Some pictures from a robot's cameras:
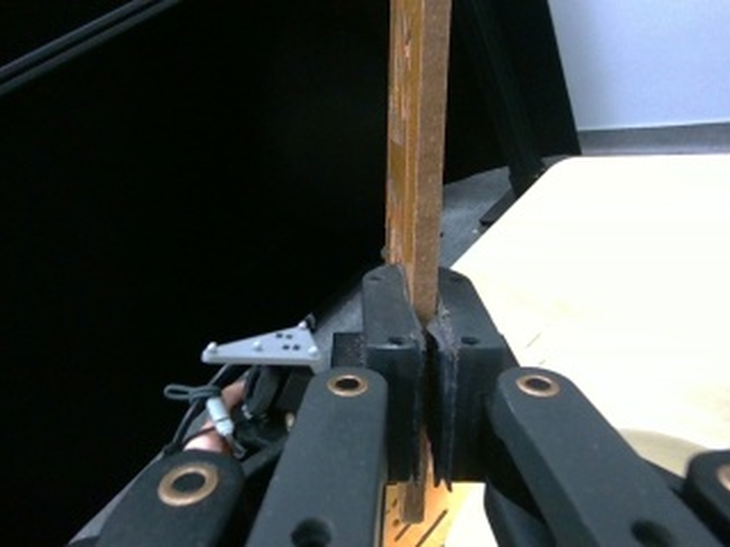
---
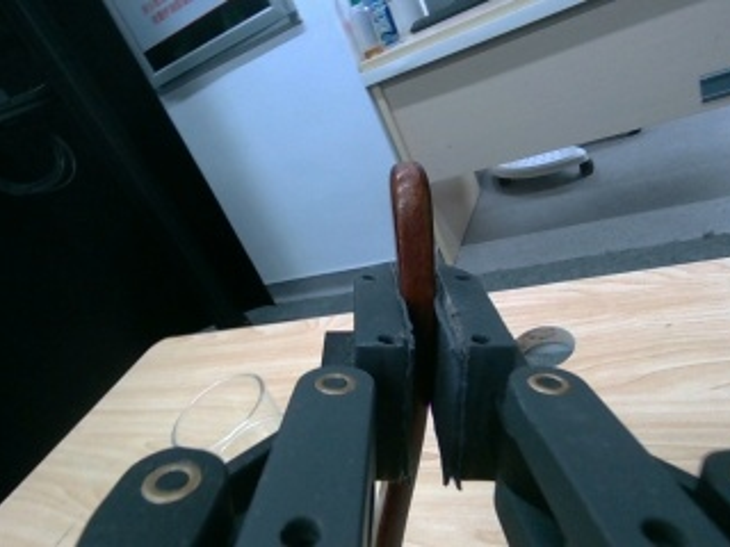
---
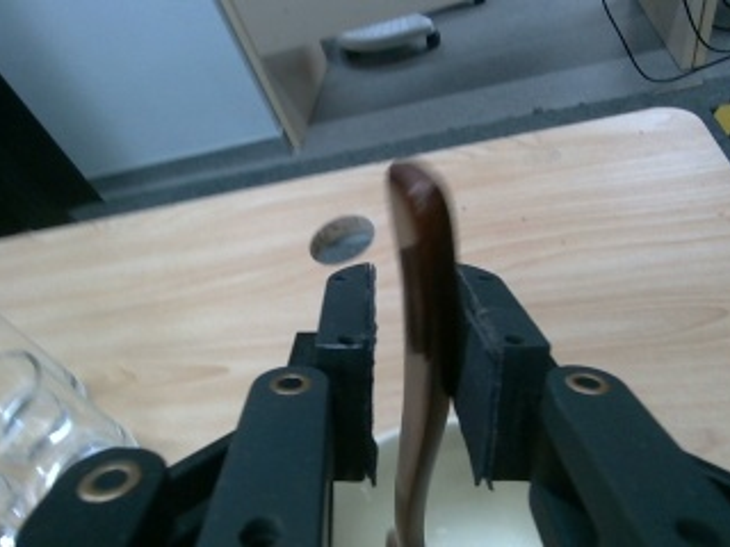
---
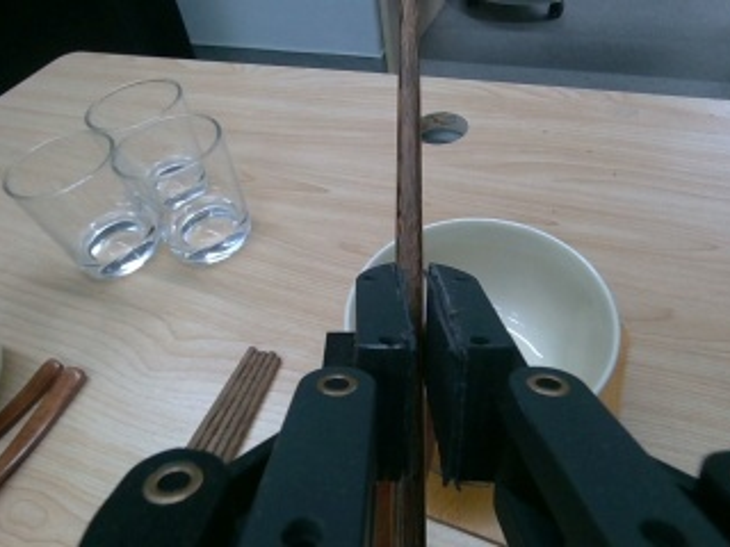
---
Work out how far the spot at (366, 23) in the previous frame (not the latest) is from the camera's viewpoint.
52.5 inches
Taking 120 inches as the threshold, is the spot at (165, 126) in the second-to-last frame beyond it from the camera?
Nope
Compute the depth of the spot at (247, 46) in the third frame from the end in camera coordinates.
59.9 inches
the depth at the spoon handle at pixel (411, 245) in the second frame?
3.6 inches
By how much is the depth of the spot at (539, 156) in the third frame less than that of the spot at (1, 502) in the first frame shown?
28.7 inches
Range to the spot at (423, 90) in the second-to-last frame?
63.5 inches
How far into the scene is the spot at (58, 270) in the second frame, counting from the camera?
56.5 inches
